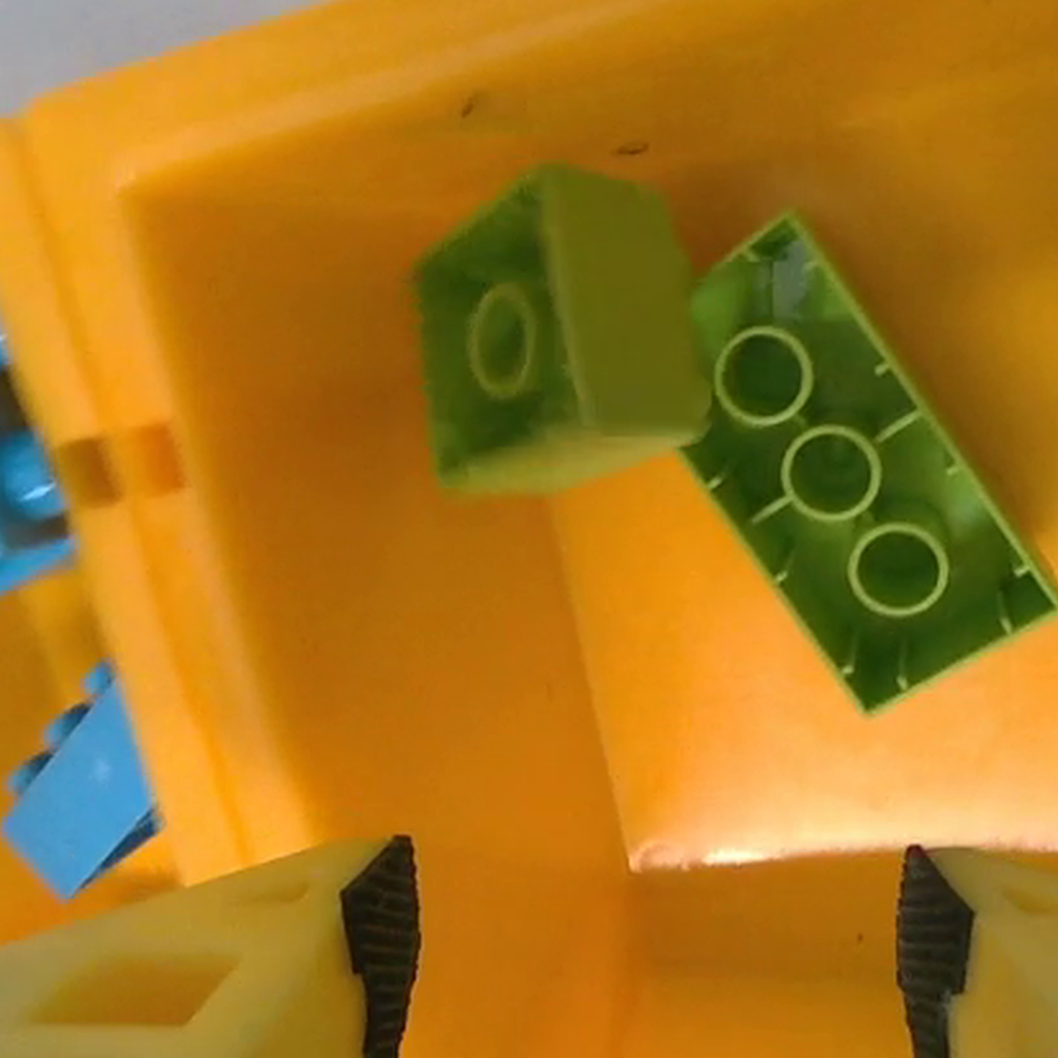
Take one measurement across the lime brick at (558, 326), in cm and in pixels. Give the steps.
Physical size ≈ 3.4 cm
Edge pixels: (422, 344), (692, 309)
Size in pixels = √((692 - 422)² + (344 - 309)²) = 272 px
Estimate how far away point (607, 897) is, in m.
0.18
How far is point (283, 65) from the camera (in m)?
0.09
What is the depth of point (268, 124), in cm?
8.7
